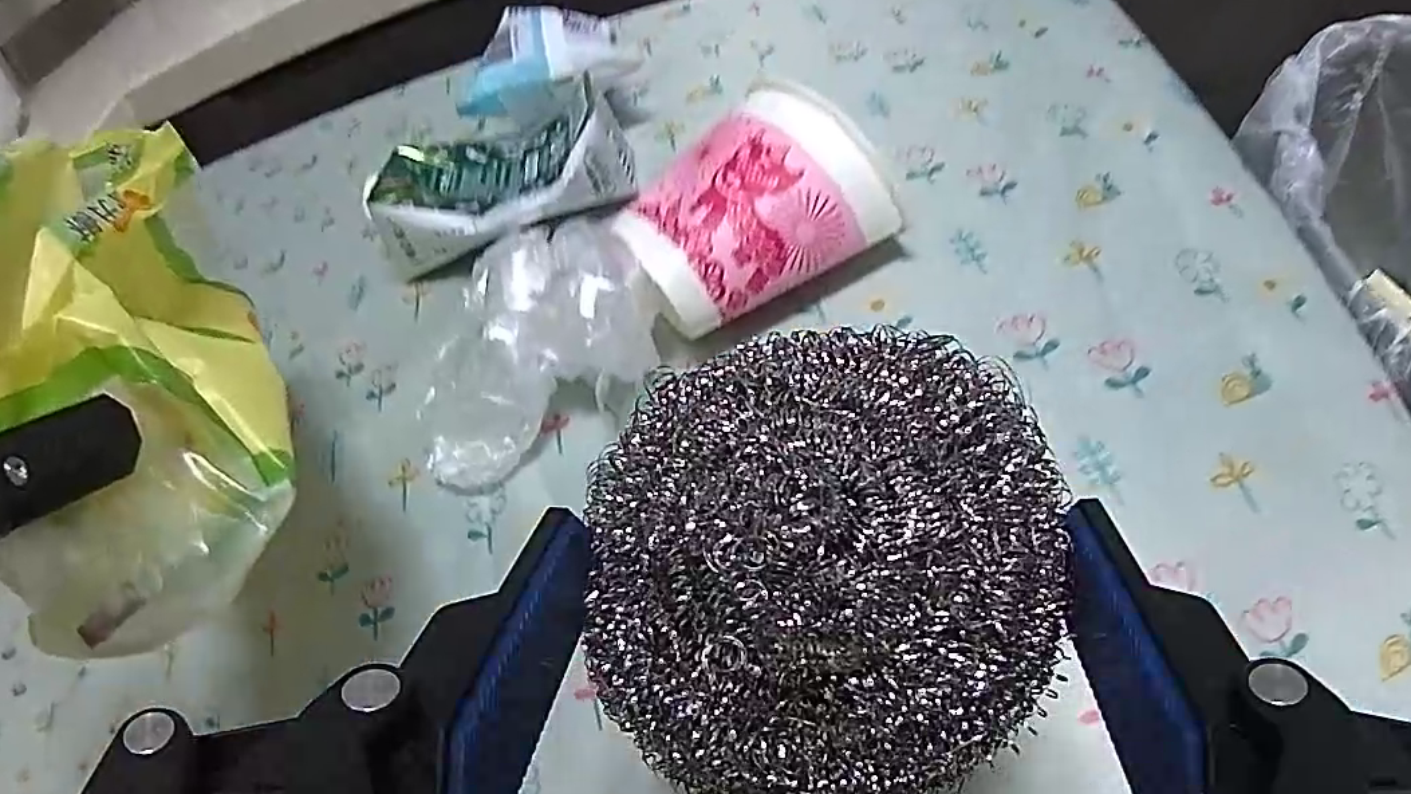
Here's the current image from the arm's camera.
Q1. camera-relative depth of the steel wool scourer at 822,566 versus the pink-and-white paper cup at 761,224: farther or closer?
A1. closer

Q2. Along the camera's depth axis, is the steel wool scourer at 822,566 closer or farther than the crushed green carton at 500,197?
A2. closer

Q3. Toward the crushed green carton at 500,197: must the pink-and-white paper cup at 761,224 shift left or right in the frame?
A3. left

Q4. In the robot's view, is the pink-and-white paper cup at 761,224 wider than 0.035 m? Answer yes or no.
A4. yes

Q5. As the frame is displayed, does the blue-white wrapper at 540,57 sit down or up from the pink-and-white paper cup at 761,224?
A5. up

